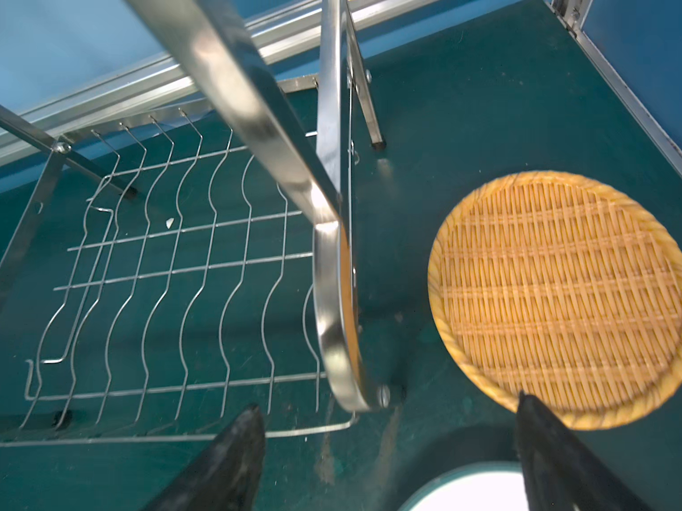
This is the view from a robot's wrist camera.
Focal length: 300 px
1. What is the forward (approach-axis) distance from the jaw tips to the woven plate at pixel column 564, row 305?
About 117 mm
2. Could you work out how far sideways the hand needs to shift to line up with the woven plate?
Right: 138 mm
3. Say whether the dish rack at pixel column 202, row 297 is less than 390 mm from the pincer tips.
Yes
